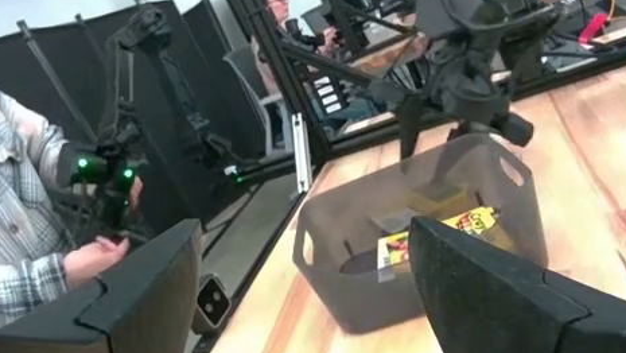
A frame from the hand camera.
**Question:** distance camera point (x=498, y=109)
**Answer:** 46.8 centimetres

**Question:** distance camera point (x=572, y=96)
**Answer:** 61.4 centimetres

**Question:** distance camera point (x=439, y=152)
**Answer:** 44.8 centimetres

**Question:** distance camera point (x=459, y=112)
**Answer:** 46.0 centimetres

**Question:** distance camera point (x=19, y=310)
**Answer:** 52.8 centimetres

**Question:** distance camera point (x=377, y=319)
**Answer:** 36.0 centimetres

